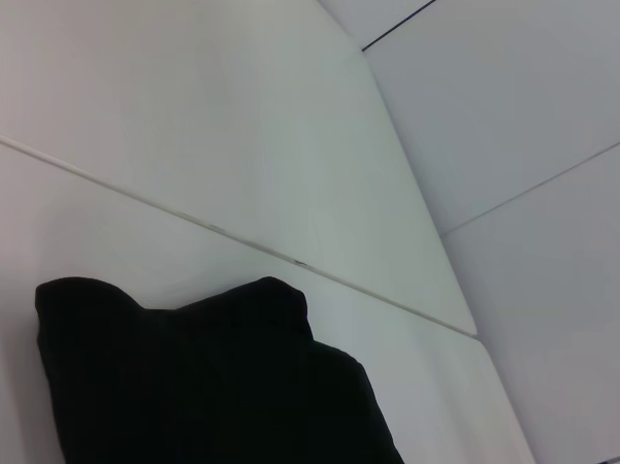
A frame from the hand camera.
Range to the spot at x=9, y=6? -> 375 mm
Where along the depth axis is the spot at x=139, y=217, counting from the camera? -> 384 mm
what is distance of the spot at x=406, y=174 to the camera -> 991 mm
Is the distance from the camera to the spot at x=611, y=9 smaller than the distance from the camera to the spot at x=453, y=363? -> No
